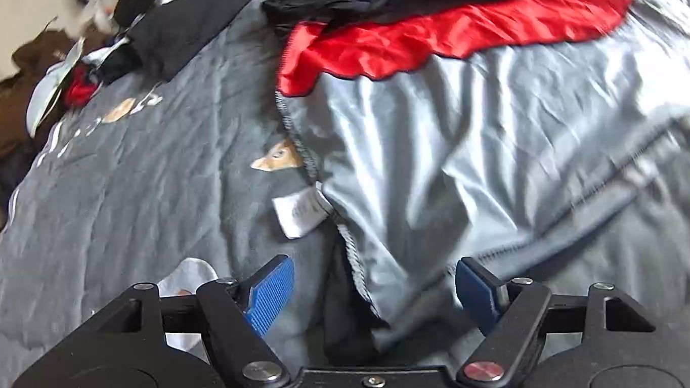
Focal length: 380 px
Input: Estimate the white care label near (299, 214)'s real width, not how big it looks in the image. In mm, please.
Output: Approximately 36 millimetres.
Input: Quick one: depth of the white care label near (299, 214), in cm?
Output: Estimated at 24 centimetres.
